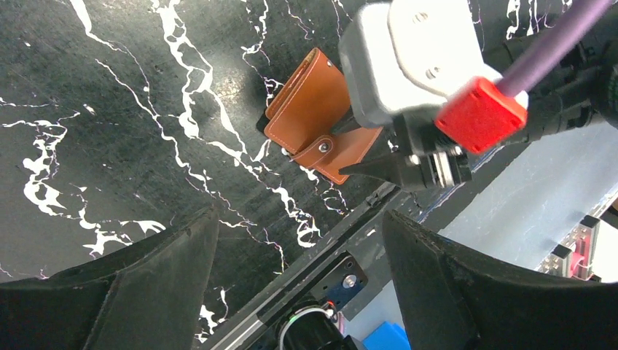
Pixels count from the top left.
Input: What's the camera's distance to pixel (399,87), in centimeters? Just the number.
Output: 10.8
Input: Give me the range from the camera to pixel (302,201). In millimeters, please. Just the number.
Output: 318
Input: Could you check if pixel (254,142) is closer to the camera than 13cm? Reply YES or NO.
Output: NO
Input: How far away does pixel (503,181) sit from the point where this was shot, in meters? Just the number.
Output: 0.497
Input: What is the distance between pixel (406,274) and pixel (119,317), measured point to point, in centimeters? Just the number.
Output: 9.1
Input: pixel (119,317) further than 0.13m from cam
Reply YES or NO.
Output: NO
